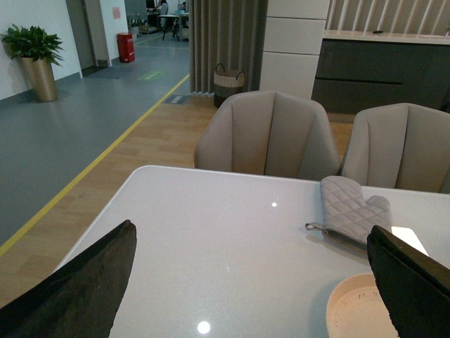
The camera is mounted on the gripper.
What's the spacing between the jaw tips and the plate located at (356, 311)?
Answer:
Estimated at 44.4 cm.
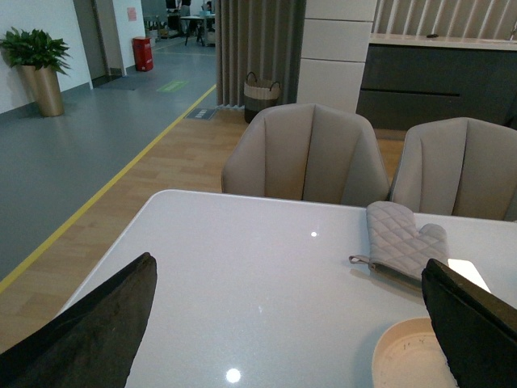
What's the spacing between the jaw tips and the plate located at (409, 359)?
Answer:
Estimated at 44.1 cm.
